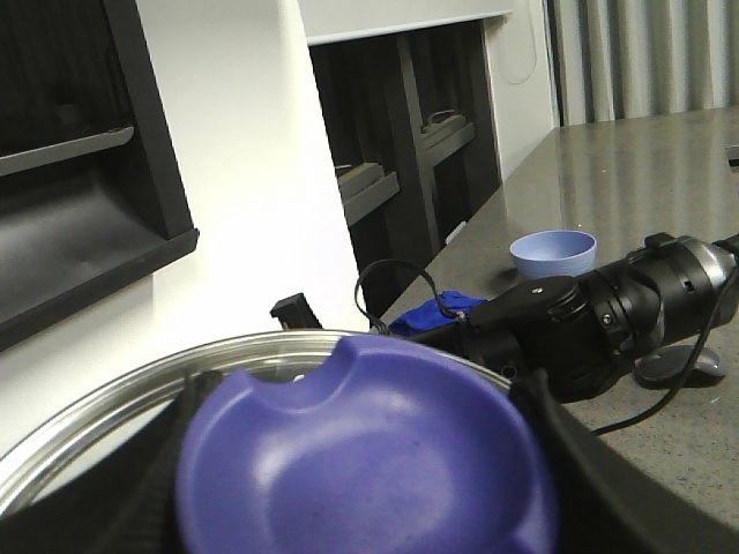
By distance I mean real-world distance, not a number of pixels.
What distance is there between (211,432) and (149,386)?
10.4cm

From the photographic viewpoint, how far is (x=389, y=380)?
0.339 feet

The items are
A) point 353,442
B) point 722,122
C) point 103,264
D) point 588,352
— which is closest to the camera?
point 353,442

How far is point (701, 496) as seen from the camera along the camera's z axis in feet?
1.81

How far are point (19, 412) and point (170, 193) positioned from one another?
221 mm

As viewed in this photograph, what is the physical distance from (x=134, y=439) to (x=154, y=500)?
0.01 metres

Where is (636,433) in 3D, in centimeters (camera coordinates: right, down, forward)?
(30.1, 20.3, 64.8)

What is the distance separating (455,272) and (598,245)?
295 mm

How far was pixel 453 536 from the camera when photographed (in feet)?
0.28

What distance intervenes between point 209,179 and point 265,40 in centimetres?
22.1

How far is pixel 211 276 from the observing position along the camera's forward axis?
0.67 metres

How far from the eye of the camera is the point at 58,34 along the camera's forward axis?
46.3cm

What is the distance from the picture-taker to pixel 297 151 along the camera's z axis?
32.55 inches

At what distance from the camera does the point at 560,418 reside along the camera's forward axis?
0.09 meters

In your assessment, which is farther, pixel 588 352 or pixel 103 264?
pixel 103 264

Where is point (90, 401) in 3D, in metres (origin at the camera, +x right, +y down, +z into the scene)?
(-0.083, 0.044, 0.171)

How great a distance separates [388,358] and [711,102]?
103.08 inches

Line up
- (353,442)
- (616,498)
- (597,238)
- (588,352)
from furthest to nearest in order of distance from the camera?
(597,238) > (588,352) > (353,442) > (616,498)

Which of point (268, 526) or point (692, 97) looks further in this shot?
point (692, 97)

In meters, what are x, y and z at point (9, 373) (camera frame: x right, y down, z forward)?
(-0.292, 0.097, 0.466)

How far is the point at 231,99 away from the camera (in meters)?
0.70

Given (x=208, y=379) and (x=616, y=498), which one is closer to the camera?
(x=616, y=498)

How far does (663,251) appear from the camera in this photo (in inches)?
13.09
